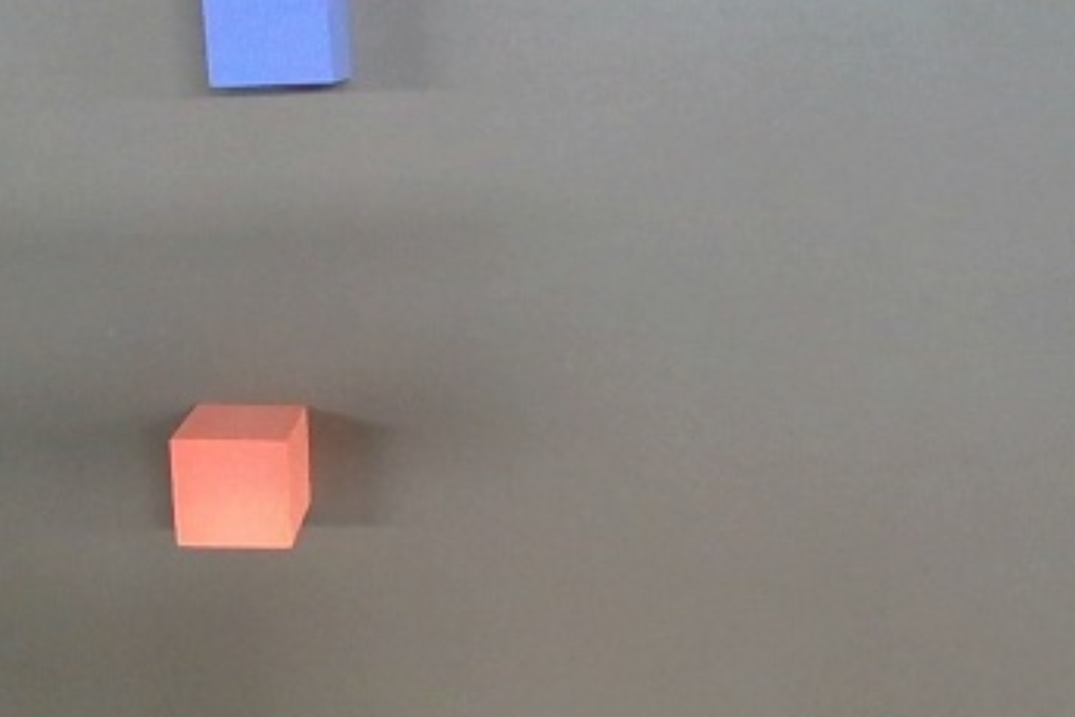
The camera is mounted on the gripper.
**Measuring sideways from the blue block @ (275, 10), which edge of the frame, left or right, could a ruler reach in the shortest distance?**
left

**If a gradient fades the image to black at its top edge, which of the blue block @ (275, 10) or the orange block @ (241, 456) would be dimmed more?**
the blue block

